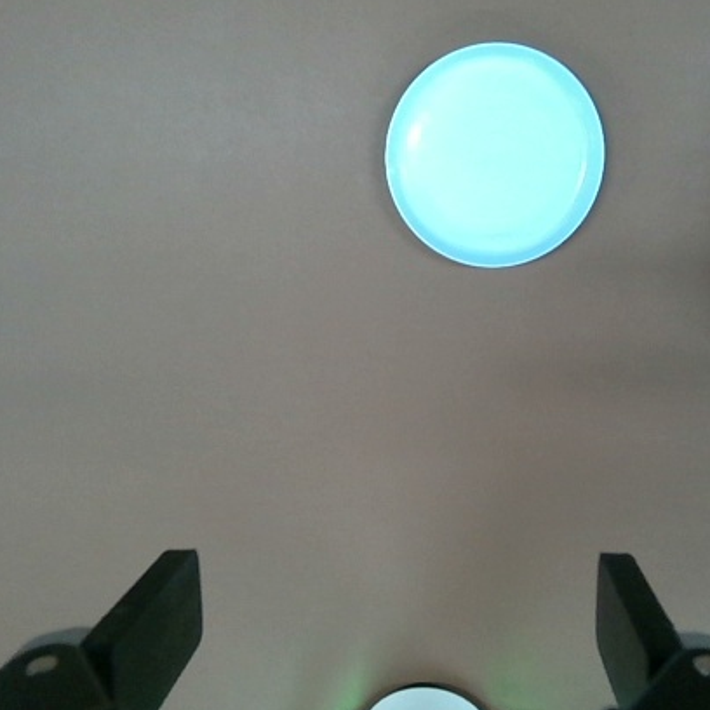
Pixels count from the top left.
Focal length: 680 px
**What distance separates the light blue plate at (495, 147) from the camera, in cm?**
58.2 cm, roughly.

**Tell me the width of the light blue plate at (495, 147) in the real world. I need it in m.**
Close to 0.184 m.

